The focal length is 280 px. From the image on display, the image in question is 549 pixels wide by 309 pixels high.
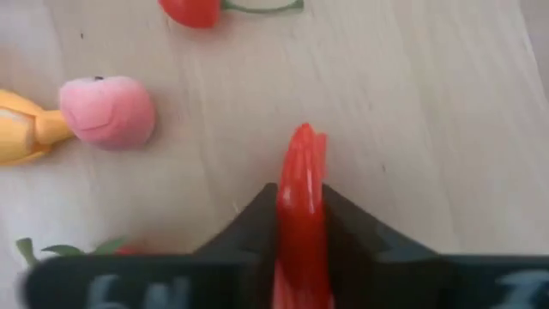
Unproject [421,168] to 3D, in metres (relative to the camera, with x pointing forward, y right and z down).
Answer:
(0.112, 0.060, 0.006)

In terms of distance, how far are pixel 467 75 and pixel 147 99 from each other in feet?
0.416

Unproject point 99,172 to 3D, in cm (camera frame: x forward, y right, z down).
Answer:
(11.9, -7.5, 0.8)

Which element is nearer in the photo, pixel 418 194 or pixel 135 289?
pixel 135 289

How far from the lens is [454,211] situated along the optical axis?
0.112 metres

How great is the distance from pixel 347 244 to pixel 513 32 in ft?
0.366

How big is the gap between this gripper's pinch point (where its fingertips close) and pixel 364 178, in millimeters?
28

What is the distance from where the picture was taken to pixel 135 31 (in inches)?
4.59

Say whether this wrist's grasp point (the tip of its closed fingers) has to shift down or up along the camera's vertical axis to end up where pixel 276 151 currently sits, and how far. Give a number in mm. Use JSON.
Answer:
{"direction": "up", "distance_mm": 19}

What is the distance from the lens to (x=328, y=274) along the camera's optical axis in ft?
0.278

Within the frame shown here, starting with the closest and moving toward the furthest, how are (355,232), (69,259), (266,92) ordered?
(69,259), (355,232), (266,92)

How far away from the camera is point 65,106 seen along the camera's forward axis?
0.095 metres

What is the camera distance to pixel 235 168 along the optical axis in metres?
0.116

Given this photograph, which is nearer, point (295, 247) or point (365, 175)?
point (295, 247)

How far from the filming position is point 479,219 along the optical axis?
0.112m

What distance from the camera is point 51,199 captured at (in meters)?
0.120

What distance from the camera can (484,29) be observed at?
10.9 centimetres

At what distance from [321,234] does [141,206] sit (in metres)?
0.079

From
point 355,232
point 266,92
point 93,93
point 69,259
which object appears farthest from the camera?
point 266,92

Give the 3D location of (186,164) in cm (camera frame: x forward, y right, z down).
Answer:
(11.7, -3.7, 0.5)

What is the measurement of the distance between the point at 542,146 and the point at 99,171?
0.599 ft

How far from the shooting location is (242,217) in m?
0.074

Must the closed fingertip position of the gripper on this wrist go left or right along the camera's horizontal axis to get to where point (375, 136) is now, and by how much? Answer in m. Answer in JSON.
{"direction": "right", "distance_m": 0.031}

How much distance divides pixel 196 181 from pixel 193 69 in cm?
4.7

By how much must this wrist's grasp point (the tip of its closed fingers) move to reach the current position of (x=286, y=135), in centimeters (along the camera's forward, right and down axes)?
(0.5, -0.5, -2.6)

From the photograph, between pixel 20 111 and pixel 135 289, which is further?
pixel 20 111

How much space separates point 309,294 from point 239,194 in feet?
0.160
